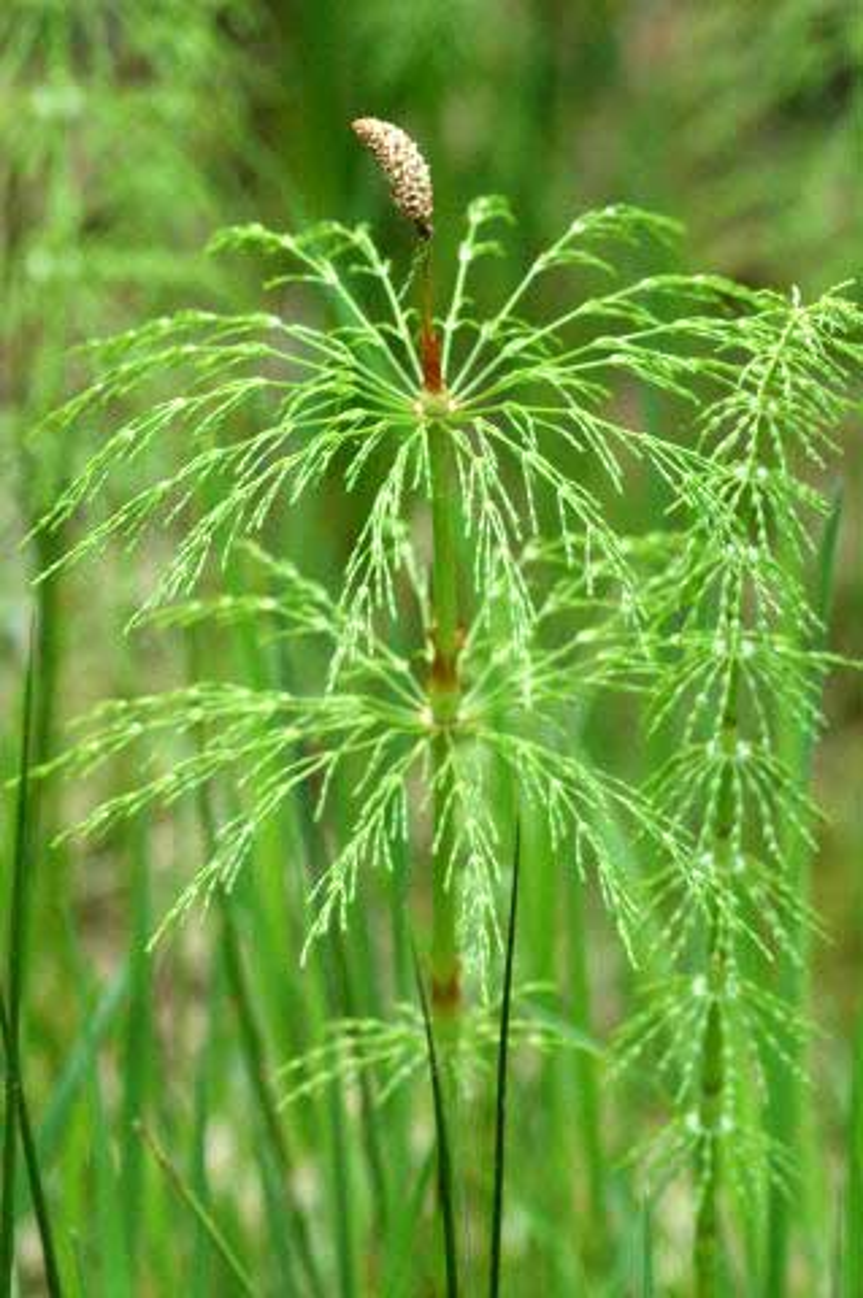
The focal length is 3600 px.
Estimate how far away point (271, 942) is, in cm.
89.9
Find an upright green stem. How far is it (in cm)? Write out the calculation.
Location: (442, 658)
Endpoints: (426, 247), (447, 1010)
Apparent span = sqrt((447 - 426)^2 + (1010 - 247)^2) = 763 px
True span: about 14.0 cm
Depth = focal length * true span / apparent span = 3600 * 14.0 / 763 = 66.1 cm
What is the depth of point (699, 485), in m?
0.608
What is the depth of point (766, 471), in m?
0.638
